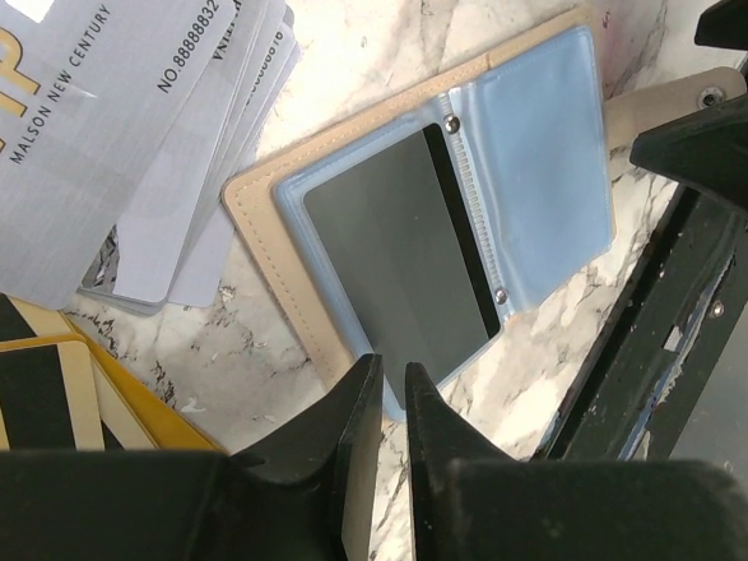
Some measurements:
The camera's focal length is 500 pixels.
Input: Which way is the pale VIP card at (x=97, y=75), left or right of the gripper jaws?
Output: left
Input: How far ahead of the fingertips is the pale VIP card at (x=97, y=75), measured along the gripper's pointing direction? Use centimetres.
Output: approx. 2.8cm
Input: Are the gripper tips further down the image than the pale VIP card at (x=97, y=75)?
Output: yes
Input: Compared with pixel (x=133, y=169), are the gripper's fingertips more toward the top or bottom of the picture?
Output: bottom
